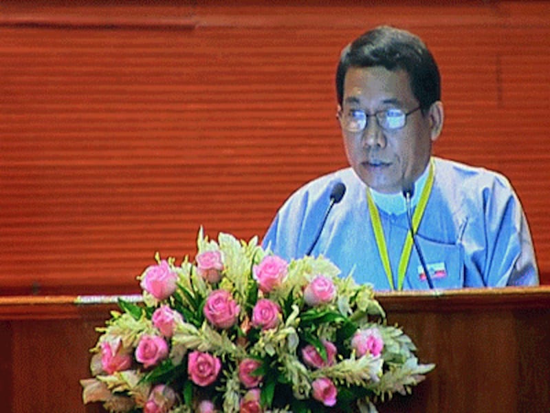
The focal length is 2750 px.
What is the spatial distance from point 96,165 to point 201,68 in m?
0.42

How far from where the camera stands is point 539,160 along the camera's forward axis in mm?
8187

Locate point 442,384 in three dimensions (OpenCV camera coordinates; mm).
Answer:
(364, 386, 5984)

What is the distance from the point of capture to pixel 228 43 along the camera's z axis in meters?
8.12

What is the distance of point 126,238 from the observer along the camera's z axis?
26.7 feet

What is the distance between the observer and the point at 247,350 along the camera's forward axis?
18.3 feet

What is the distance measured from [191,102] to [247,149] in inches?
8.6

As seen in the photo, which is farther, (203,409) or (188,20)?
(188,20)

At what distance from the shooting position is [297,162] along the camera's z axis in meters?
8.10

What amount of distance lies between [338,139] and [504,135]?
1.75 feet

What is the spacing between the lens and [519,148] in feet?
26.8

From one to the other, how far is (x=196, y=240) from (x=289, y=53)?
2.04 ft

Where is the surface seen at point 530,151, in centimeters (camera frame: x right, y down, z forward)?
(76, -16, 817)

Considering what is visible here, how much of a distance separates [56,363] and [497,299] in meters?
0.97

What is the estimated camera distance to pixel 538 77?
26.9 feet

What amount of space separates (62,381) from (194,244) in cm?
226

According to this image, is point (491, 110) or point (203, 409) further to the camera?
point (491, 110)

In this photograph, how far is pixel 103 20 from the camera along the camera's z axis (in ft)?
26.6

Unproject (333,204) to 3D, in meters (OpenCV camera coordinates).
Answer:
(0.16, 0.00, 7.44)

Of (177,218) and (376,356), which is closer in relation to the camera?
(376,356)

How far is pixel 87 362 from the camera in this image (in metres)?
5.98
